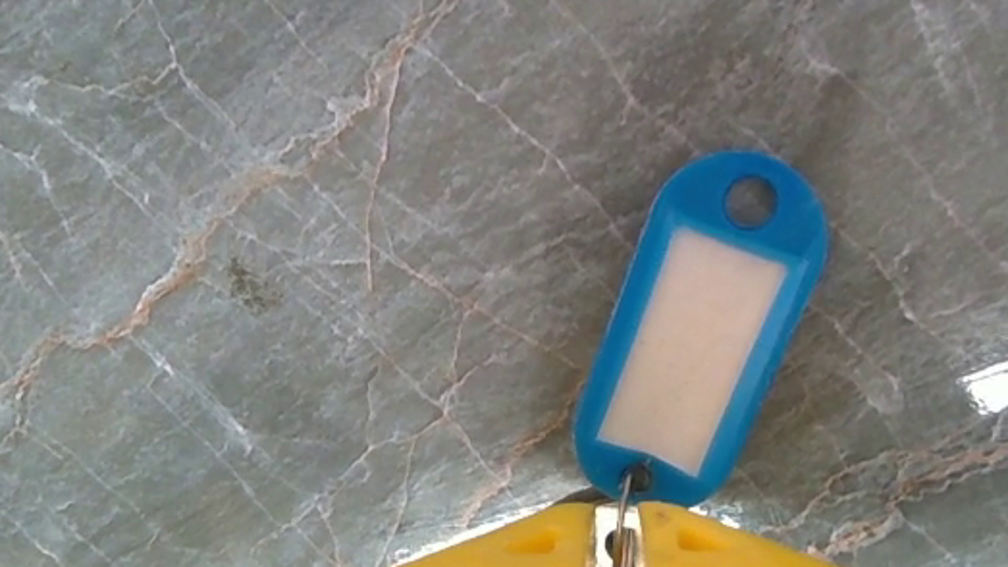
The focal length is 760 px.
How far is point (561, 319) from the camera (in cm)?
10.0
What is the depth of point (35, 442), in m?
0.12
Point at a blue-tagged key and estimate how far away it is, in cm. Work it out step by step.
Pixel: (729, 259)
Edges: (630, 475), (772, 158)
Size in pixels = √((772 − 630)² + (475 − 158)²) = 347 px
Actual size ≈ 4.4 cm
Distance = focal length × actual size ÷ size in pixels = 760 × 4.4 ÷ 347 = 9.6 cm
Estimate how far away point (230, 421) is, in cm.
11.1
